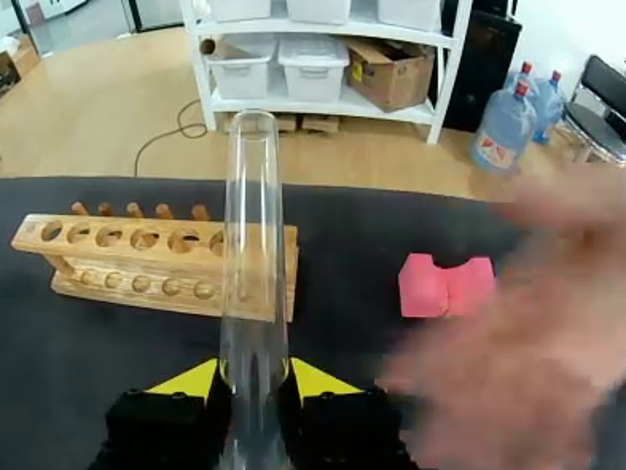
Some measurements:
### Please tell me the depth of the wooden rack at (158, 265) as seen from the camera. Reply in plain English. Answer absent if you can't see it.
It's 20.6 centimeters away.

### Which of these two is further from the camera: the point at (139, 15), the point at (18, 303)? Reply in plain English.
I think the point at (139, 15).

